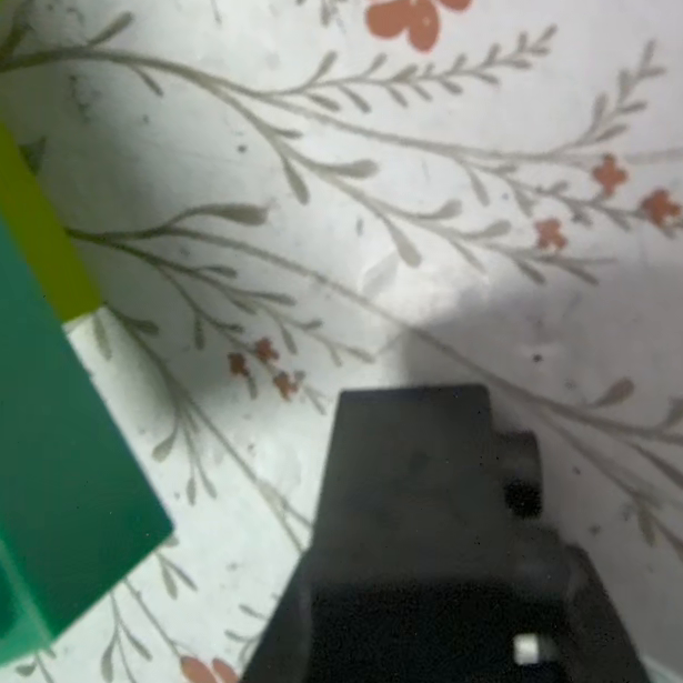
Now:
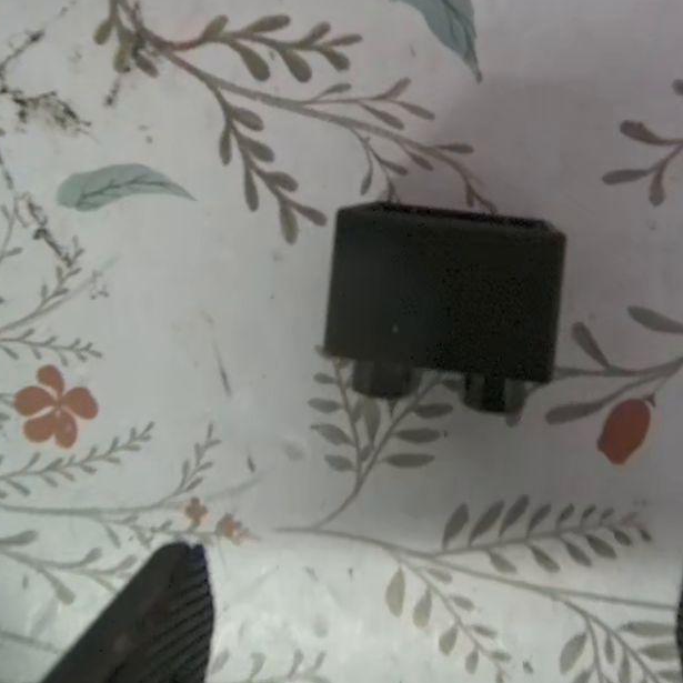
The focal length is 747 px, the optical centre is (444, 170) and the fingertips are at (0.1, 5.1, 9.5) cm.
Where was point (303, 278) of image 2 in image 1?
out of view
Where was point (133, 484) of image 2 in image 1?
[516, 119]
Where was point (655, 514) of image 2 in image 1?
out of view
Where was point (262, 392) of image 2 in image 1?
out of view
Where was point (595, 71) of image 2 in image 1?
out of view
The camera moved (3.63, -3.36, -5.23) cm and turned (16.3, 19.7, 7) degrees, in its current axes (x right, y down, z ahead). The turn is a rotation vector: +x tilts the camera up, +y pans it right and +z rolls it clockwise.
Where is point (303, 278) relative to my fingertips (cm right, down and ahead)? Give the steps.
In image 1: out of view, so can't triangulate
Depth ≈ 13.6 cm
Right of the camera ≈ -2.6 cm
Down from the camera ≈ 1.8 cm
Offset = (right, down, depth) - fingertips = (-2.6, 1.8, 13.6) - (0.1, 5.1, 9.5) = (-2.7, -3.3, 4.1) cm
Between the fingers? no
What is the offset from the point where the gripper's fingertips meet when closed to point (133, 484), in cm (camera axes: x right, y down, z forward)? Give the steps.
In image 1: (516, 119)
Lens distortion: small, but non-square pixels can throw off triangulation
Depth ≈ 13.7 cm
Right of the camera ≈ -5.7 cm
Down from the camera ≈ 5.4 cm
Offset = (right, down, depth) - fingertips = (-5.7, 5.4, 13.7) - (0.1, 5.1, 9.5) = (-5.8, 0.3, 4.2) cm
Between the fingers? no
